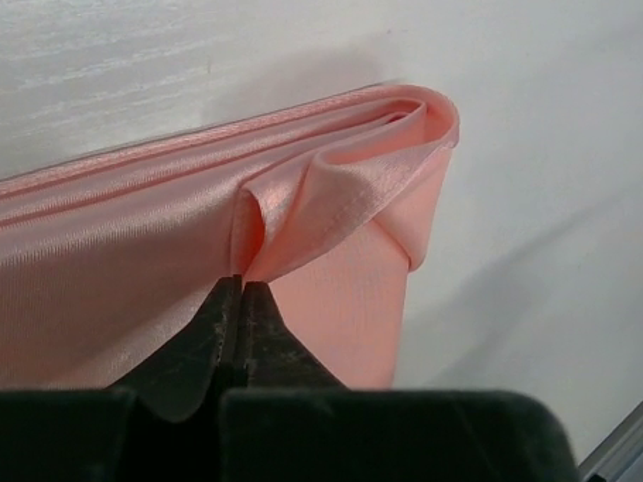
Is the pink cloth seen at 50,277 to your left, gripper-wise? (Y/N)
Y
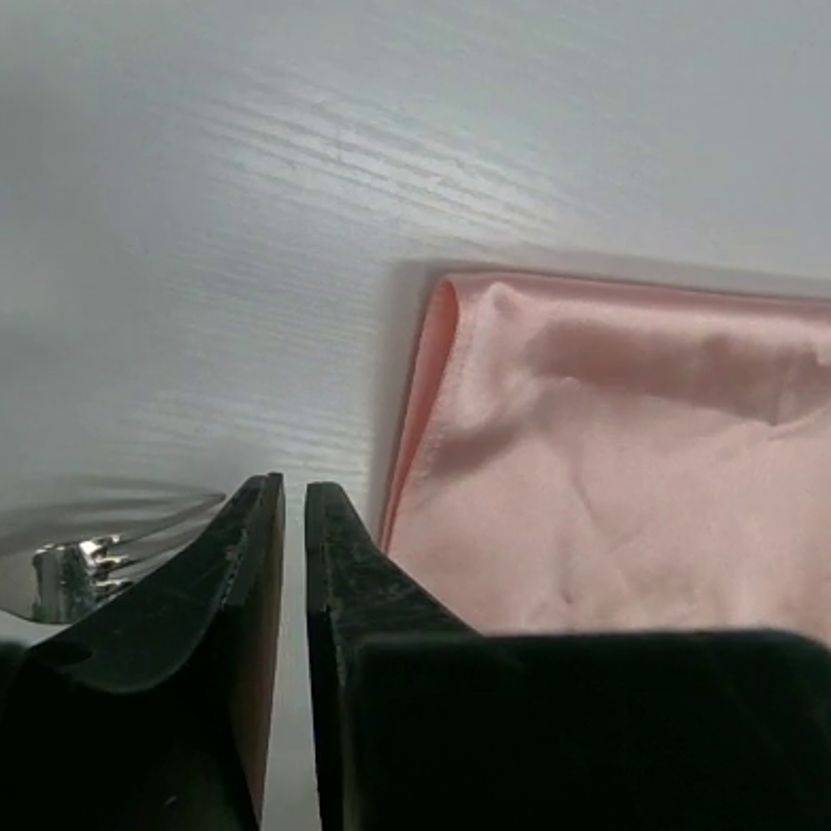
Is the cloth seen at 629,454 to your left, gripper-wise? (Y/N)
N
